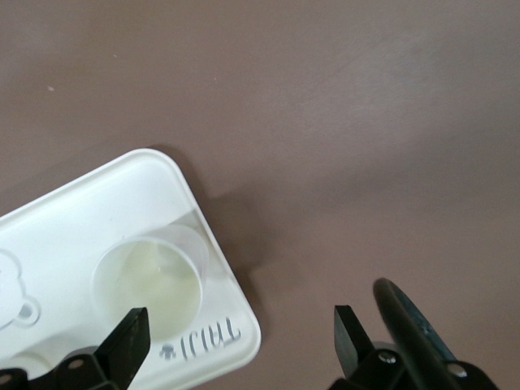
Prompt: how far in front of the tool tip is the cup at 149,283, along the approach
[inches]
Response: 5.1 in forward.

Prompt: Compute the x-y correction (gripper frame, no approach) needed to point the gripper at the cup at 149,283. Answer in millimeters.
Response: You'd move 93 mm to the left and 38 mm down.

